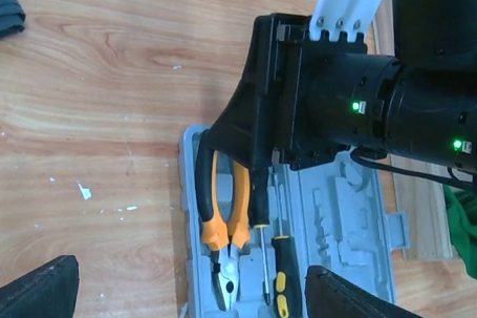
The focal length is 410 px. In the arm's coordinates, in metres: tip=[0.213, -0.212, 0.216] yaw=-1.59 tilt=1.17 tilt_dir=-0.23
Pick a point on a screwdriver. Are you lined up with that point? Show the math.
Screwdriver: pixel (282, 285)
Where the gripper would land if lowered vertically: (76, 297)
Offset right in the picture ≈ 0.185 m
Offset up in the picture ≈ 0.019 m
Picture right, in the arm's axes = (cos(yaw), sin(yaw)) = (cos(-1.59), sin(-1.59)) = (-0.019, -1.000)
Picture up, in the arm's axes = (-sin(yaw), cos(yaw)) = (1.000, -0.019)
Move = offset right · picture right + offset up · picture up = 0.185 · (-0.019, -1.000) + 0.019 · (1.000, -0.019) = (0.015, -0.185) m
Target = tip + move = (0.213, -0.212) + (0.015, -0.185) = (0.228, -0.397) m
Length of the move = √(0.015² + (-0.185)²) = 0.186 m
Lined up (within 0.02 m)? 0.186 ≥ 0.02, so no
